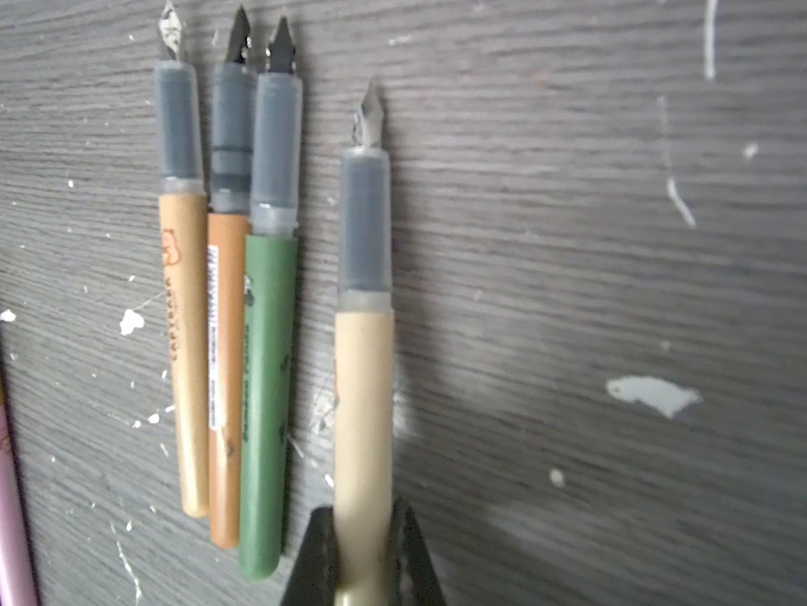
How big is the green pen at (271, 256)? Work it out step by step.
True size ≈ 12.4 cm
Edge pixels: (259, 579), (280, 20)
Size in pixels = √((280 - 259)² + (579 - 20)²) = 559 px
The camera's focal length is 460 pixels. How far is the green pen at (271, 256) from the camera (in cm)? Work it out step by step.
Depth = focal length × true size / size in pixels = 460 × 12.4 / 559 = 10.2 cm
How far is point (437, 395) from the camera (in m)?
0.10
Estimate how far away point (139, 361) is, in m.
0.14
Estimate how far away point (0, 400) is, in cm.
17.6
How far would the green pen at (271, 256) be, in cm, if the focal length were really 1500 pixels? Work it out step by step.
Depth = focal length × true size / size in pixels = 1500 × 12.4 / 559 = 33.3 cm
